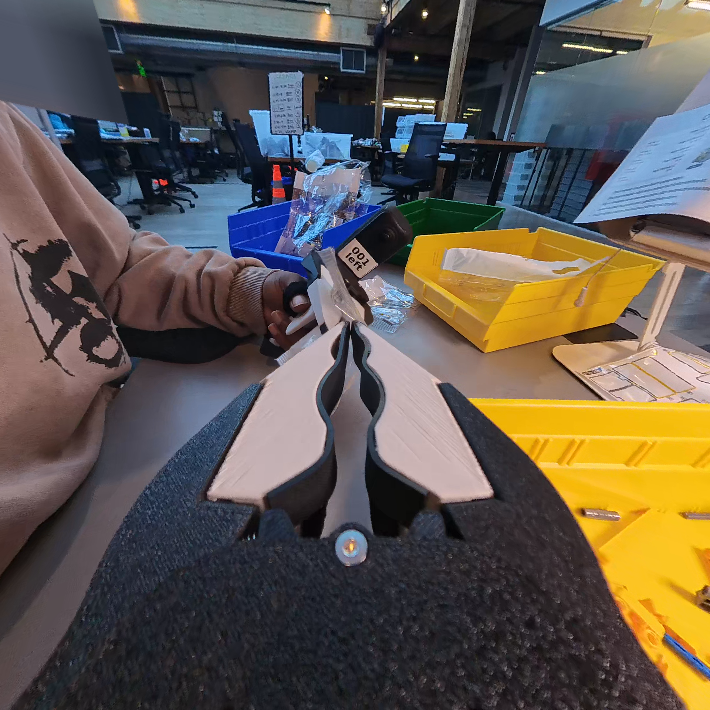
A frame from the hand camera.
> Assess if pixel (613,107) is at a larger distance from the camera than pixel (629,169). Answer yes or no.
Yes.
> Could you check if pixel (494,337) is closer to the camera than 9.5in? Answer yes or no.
No.
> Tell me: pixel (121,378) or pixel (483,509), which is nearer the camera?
Pixel (483,509).
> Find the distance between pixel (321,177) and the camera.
25.3in.
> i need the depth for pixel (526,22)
193.7in.
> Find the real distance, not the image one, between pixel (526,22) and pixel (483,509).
310.1in.
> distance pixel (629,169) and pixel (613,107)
204.0in.
